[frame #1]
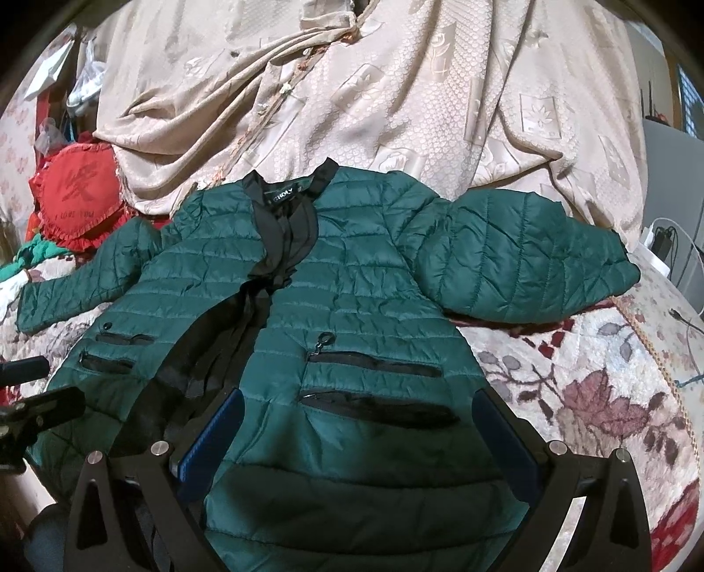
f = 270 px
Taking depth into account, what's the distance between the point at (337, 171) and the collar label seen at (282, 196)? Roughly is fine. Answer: 10 cm
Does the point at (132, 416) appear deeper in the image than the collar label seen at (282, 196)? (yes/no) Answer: no
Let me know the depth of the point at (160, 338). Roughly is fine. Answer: 22 cm
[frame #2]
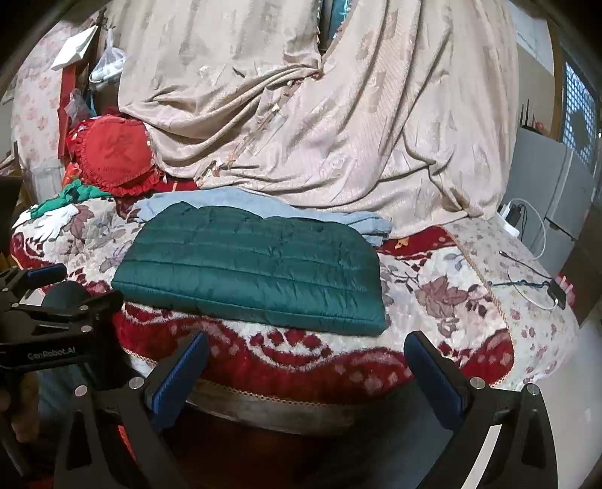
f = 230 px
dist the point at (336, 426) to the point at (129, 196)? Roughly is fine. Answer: 88 cm
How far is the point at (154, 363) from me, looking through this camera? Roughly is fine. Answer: 30 cm
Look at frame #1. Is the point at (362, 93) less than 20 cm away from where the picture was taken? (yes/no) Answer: no
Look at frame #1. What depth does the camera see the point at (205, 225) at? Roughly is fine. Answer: 40 cm
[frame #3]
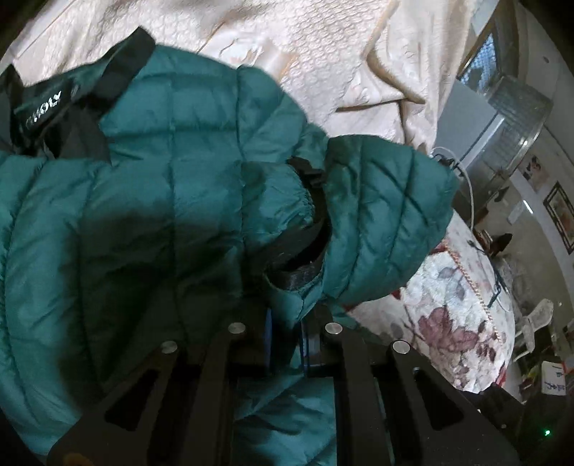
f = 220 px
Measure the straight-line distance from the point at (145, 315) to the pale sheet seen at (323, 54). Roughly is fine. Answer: 28 cm
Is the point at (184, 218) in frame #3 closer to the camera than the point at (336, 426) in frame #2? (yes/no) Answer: yes
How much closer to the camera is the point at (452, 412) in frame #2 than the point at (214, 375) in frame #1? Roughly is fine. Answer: 12 cm
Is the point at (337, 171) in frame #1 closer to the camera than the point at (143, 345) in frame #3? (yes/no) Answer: no
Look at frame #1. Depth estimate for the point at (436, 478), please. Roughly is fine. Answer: 14 cm
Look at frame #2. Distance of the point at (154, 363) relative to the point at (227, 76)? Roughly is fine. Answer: 92 cm
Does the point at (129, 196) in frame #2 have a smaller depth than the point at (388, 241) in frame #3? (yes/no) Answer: no
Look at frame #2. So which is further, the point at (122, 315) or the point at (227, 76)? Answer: the point at (227, 76)
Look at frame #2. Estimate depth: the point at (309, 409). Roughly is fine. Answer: 29 cm
